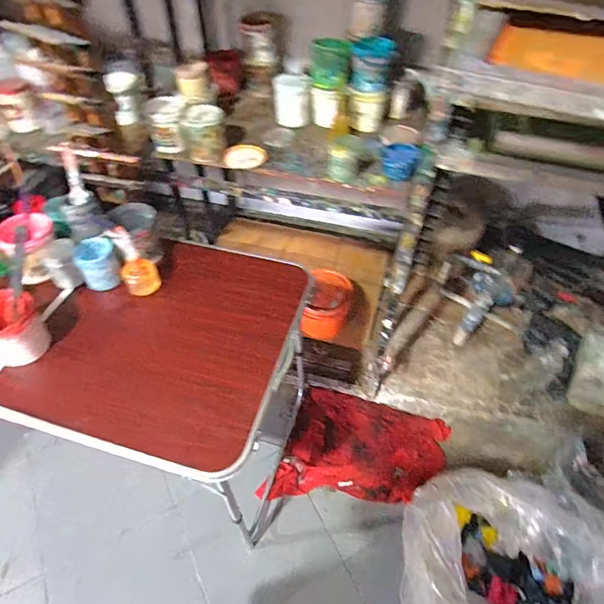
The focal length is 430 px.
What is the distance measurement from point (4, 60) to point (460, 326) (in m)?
1.848

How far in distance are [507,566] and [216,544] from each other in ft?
2.714

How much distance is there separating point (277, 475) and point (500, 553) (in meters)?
0.691

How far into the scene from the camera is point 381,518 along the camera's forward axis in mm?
1368

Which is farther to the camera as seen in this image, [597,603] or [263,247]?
[263,247]

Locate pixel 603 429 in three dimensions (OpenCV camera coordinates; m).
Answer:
(0.942, 0.400, 1.342)

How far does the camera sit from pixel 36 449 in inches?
59.93

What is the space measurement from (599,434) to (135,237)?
151.0 cm

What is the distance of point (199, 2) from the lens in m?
1.559

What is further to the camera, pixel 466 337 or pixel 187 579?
pixel 466 337

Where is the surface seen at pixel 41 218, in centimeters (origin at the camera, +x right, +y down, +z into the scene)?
(-67.2, -21.5, 110.8)

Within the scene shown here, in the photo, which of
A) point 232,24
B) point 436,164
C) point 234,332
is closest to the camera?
point 436,164

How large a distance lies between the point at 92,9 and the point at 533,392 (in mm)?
1824

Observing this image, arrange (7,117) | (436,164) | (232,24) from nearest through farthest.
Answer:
(436,164), (7,117), (232,24)

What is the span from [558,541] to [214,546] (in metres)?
0.955

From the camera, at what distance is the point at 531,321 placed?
164.6 cm

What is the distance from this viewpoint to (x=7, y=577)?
50.74 inches

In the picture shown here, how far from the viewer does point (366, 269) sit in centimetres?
210.9

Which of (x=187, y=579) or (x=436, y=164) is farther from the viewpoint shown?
(x=187, y=579)

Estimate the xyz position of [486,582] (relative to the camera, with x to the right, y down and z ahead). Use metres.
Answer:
(0.428, 0.650, 0.993)

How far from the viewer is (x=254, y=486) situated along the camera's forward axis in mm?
1417

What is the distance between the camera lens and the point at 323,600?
4.137 feet

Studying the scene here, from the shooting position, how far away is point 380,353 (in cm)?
138.2
